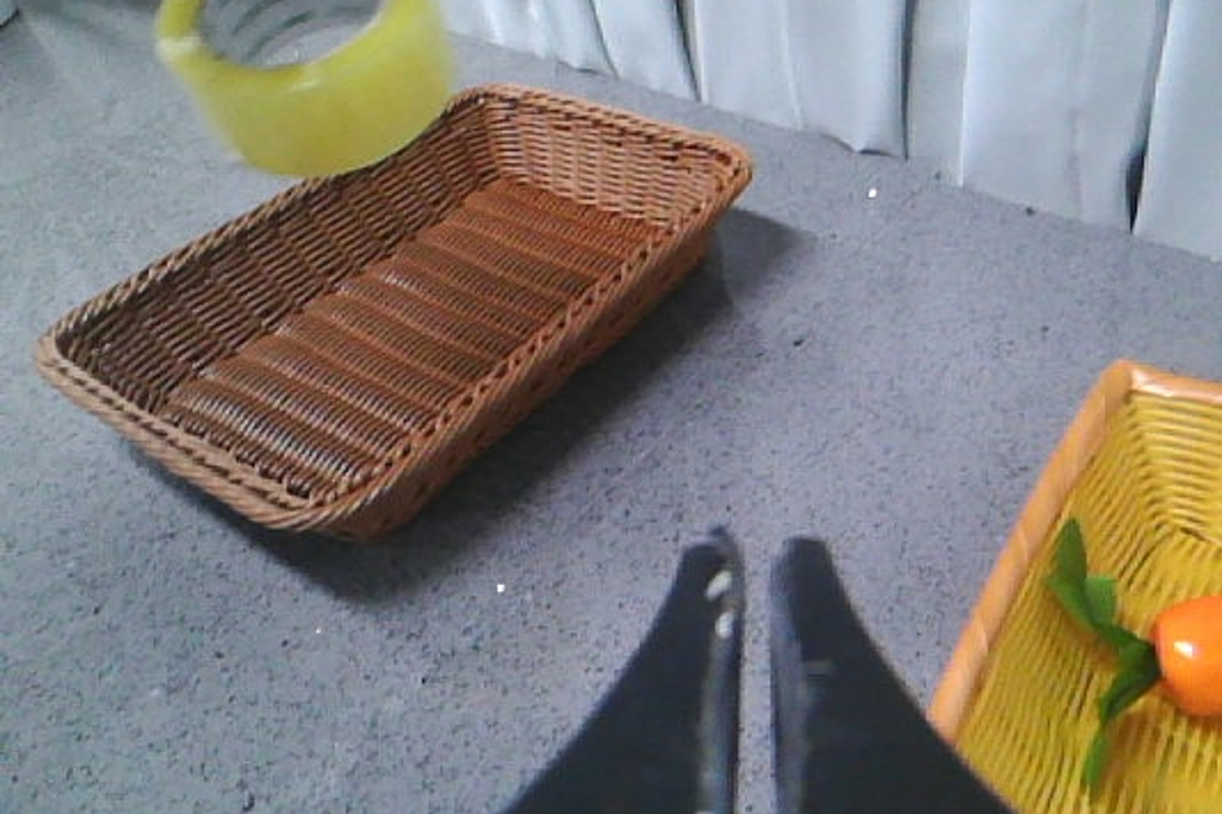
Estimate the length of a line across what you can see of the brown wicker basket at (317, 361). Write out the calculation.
True span ≈ 33.7 cm
Edges: (162, 460), (719, 137)
Span in pixels = √((719 − 162)² + (460 − 137)²) = 644 px
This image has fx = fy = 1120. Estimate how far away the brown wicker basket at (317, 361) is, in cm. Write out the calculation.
Distance = focal length × true span / span in pixels = 1120 × 33.7 / 644 = 58.6 cm
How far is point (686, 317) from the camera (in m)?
0.643
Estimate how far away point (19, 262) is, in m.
0.738
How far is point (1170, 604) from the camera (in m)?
0.454
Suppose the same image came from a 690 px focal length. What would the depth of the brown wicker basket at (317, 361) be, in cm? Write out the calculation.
Distance = focal length × true span / span in pixels = 690 × 33.7 / 644 = 36.1 cm
